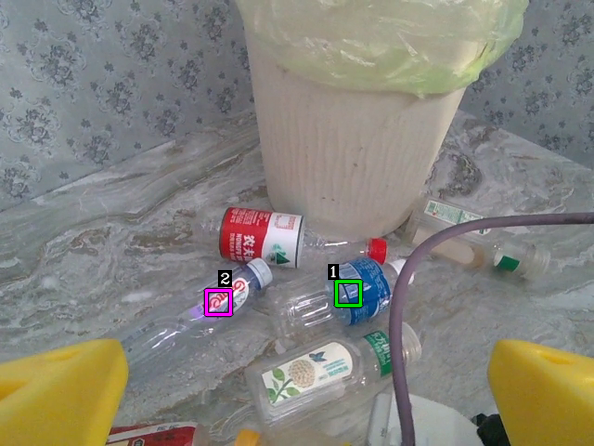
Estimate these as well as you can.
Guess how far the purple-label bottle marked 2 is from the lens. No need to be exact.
14 inches
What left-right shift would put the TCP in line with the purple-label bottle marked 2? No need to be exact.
left: 3 inches
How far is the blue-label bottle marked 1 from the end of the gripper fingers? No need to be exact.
11 inches
